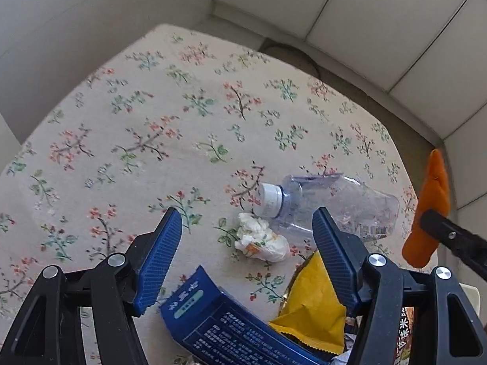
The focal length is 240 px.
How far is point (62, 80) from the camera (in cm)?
35.0
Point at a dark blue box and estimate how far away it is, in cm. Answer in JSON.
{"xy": [237, 336], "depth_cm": 13.4}
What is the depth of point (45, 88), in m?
0.312
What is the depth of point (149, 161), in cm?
23.3
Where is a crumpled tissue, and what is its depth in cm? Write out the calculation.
Location: (261, 238)
Endpoints: (236, 232), (289, 245)
Span in pixels = sqrt((289 - 236)^2 + (245 - 232)^2) = 55 px
Physical span ≈ 5.0 cm
Depth = focal length * physical span / span in pixels = 240 * 5.0 / 55 = 21.8 cm
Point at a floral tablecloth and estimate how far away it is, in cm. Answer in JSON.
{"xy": [130, 131], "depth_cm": 24.2}
